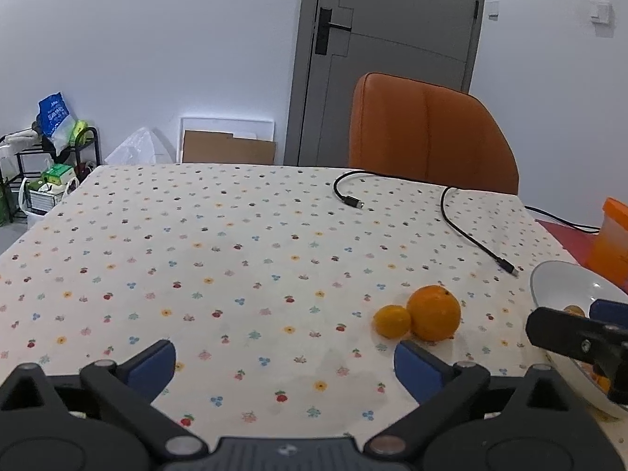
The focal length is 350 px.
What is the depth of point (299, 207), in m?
0.395
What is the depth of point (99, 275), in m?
0.264
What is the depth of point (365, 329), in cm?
24.6
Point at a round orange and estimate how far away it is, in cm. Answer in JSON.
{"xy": [434, 310], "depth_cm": 22.7}
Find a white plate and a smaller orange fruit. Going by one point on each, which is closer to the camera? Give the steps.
White plate: at (559, 285), depth ≈ 27.7 cm
Smaller orange fruit: at (393, 319), depth ≈ 23.5 cm
Compare the depths: 23.5 < 27.7
Answer: smaller orange fruit
